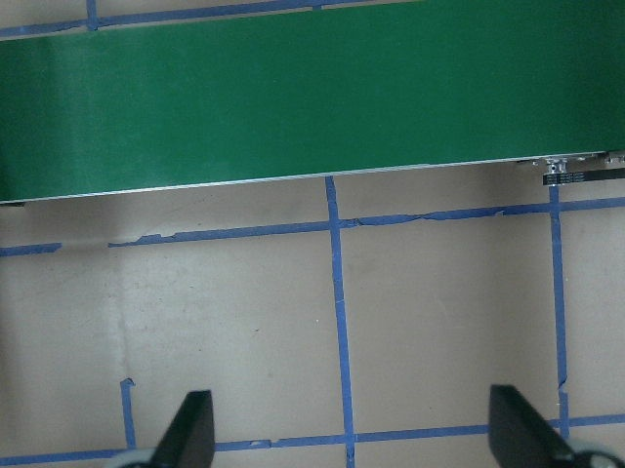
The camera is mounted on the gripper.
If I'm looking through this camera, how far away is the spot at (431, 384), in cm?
50.1 cm
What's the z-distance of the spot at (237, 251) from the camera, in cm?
49.6 cm
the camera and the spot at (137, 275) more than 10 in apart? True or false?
true
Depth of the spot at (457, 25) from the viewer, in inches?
16.1 in
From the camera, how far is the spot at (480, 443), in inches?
19.9 in
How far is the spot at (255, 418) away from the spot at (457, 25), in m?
0.454 m
